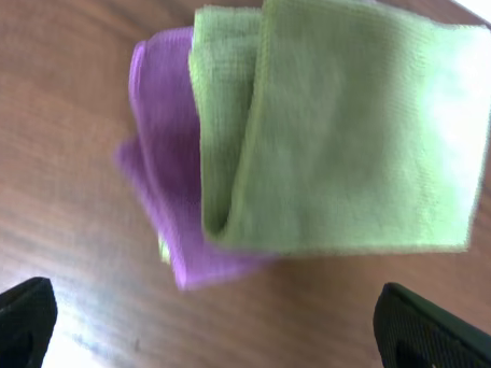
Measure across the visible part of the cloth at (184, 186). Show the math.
Physical size ≈ 12.3 cm
Edge pixels: (138, 44), (215, 280)
Size in the image = sqrt((215 - 138)^2 + (280 - 44)^2) = 248 px
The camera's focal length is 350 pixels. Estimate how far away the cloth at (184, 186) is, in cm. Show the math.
Depth = focal length * physical size / size in the image = 350 * 12.3 / 248 = 17.4 cm
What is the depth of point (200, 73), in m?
0.159
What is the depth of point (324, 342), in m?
0.245
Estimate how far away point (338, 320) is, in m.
0.248
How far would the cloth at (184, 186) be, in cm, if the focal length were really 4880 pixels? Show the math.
Depth = focal length * physical size / size in the image = 4880 * 12.3 / 248 = 242.0 cm
